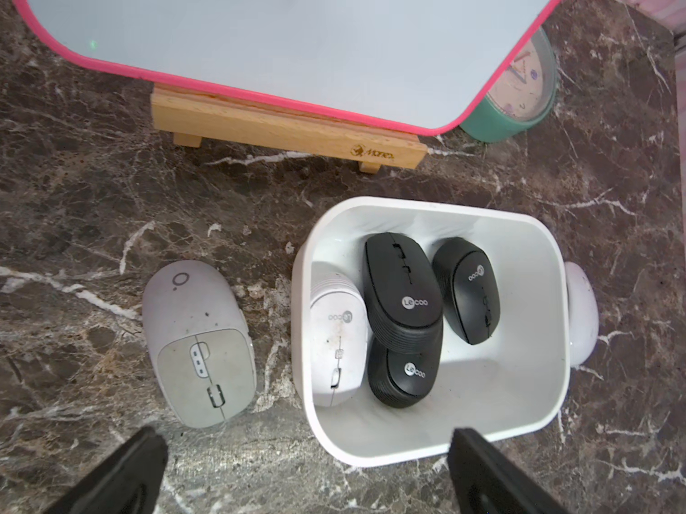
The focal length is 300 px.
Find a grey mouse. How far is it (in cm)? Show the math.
Location: (197, 334)
Edge pixels: (172, 263), (224, 420)
Size in the image = √((224 - 172)² + (420 - 263)²) = 165 px
True size ≈ 10.6 cm
Depth = focal length · true size / size in the image = 300 · 10.6 / 165 = 19.3 cm
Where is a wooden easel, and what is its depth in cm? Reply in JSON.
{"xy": [191, 114], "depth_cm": 17.6}
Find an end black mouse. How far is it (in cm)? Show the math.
Location: (403, 374)
Edge pixels: (368, 377), (439, 360)
Size in the image = √((439 - 368)² + (377 - 360)²) = 73 px
True size ≈ 6.4 cm
Depth = focal length · true size / size in the image = 300 · 6.4 / 73 = 26.3 cm
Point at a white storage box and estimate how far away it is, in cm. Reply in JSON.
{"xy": [499, 389], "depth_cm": 29.3}
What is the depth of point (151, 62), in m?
0.169
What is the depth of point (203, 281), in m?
0.203
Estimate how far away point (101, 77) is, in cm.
21.4
